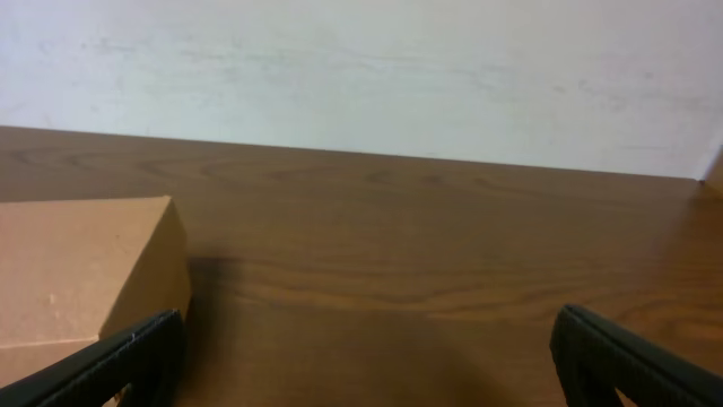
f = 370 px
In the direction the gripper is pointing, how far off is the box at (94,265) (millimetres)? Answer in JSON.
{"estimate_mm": 97}

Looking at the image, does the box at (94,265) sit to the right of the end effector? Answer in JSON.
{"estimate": false}

